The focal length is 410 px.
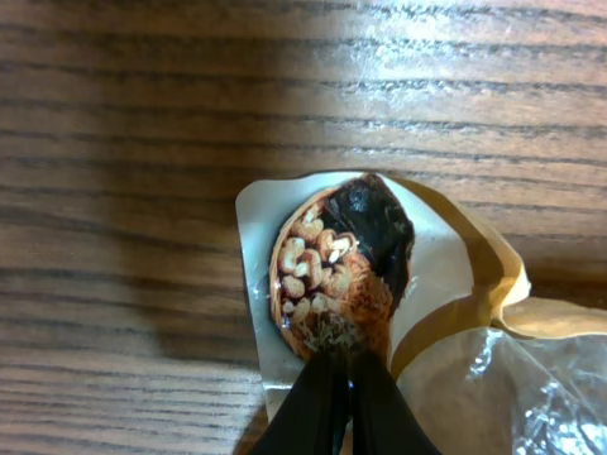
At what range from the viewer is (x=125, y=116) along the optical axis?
7.4 cm

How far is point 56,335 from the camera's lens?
0.088m

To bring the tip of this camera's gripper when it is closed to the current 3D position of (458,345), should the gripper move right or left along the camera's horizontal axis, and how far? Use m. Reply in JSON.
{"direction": "right", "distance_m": 0.028}

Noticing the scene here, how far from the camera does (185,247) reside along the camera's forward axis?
3.29 inches

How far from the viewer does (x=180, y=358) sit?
9.2 cm

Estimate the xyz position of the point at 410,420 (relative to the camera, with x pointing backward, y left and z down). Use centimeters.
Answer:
(-6.1, -1.6, 3.0)

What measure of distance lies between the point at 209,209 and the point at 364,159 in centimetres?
3.2

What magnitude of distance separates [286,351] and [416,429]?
0.038 metres

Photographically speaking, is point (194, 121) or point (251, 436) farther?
point (251, 436)

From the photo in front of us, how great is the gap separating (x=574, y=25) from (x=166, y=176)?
0.270 feet

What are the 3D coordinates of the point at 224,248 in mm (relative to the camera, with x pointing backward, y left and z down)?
(-84, 16, 4)

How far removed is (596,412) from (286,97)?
100mm

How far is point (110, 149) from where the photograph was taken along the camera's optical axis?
76mm

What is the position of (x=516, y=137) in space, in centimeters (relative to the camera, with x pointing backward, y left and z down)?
(-8.0, -4.3, -1.8)

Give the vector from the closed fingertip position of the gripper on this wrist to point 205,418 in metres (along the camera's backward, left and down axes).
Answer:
(-0.004, 0.030, 0.011)

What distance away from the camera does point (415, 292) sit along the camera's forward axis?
0.277ft

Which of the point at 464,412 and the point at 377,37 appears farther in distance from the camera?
the point at 464,412

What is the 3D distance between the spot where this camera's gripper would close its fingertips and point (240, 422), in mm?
26

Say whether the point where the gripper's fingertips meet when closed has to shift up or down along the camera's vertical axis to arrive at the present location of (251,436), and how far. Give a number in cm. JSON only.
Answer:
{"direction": "down", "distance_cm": 1.8}

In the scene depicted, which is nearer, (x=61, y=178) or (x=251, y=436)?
(x=61, y=178)

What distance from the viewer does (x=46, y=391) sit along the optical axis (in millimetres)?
93

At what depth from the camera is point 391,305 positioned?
83 mm

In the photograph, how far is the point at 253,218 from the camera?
82mm

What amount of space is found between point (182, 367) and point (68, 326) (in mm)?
25
